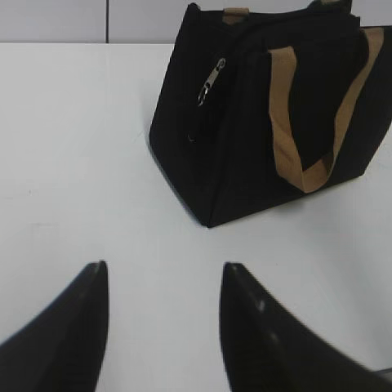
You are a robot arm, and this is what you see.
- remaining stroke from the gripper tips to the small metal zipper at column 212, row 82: 10.0 inches
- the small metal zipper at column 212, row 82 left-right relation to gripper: right
